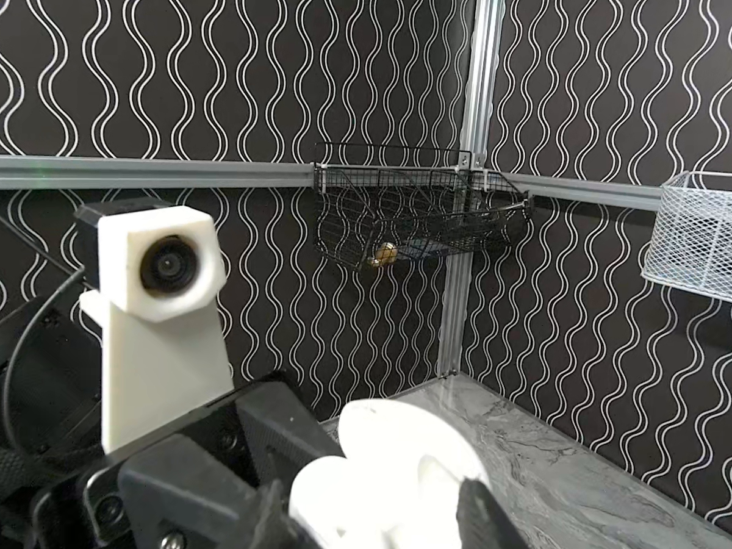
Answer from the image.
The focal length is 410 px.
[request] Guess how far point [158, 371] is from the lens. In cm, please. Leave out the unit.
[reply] 15.4
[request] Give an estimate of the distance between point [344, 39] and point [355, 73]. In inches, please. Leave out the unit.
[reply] 1.9
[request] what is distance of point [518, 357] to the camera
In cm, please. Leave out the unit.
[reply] 81.0
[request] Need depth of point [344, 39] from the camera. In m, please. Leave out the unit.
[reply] 0.608
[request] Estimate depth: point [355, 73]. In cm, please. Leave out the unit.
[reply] 63.5
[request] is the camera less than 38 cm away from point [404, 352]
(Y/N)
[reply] N
